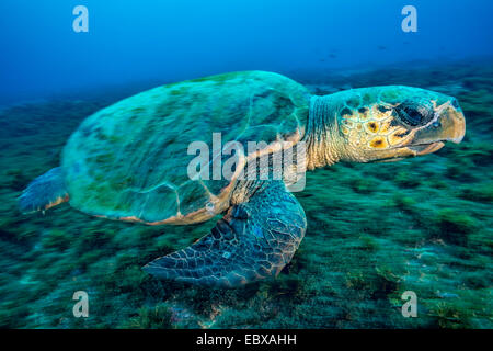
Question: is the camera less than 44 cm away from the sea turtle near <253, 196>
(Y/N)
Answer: N

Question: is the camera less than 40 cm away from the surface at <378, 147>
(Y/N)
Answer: N

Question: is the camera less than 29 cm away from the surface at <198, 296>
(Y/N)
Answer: N

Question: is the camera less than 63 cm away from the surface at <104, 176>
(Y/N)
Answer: N

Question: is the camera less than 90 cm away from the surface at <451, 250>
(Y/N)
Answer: Y

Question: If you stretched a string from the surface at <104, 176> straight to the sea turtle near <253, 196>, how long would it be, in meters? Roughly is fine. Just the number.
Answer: 0.45

